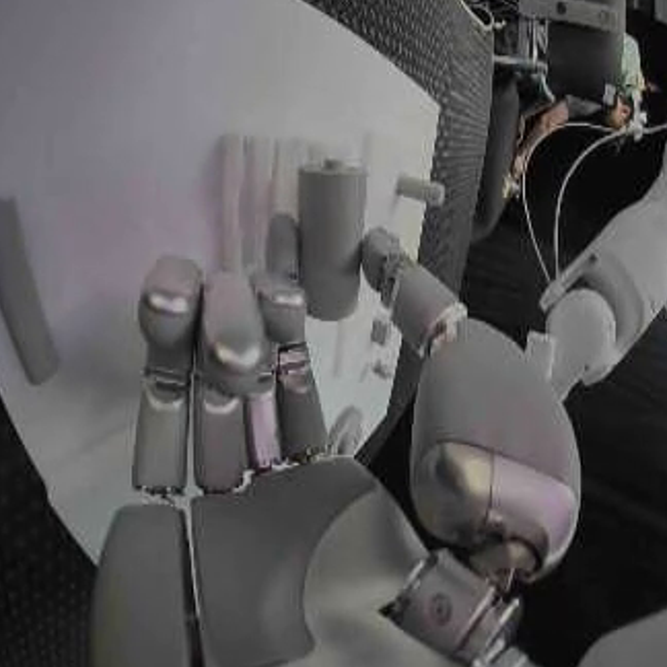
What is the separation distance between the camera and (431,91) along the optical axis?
0.266 metres

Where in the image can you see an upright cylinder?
(328, 233)

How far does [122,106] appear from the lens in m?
0.074

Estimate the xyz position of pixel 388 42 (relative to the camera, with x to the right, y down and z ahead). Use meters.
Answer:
(0.048, -0.198, 0.181)

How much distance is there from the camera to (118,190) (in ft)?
0.283

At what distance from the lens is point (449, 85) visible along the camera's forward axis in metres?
0.303

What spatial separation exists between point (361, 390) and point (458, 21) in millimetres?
433

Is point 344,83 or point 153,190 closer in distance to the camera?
point 153,190

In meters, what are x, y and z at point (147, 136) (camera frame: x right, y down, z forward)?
(-0.078, -0.064, 0.087)

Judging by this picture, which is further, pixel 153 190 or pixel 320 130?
pixel 320 130

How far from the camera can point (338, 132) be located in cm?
17.2

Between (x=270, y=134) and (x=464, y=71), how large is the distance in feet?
1.290

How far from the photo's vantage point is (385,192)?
0.237m

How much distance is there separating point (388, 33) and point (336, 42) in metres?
0.074

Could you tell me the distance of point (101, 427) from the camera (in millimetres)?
109

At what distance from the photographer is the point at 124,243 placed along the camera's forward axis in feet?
0.314

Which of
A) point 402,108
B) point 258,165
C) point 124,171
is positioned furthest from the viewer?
point 402,108

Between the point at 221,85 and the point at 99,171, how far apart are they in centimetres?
6.4
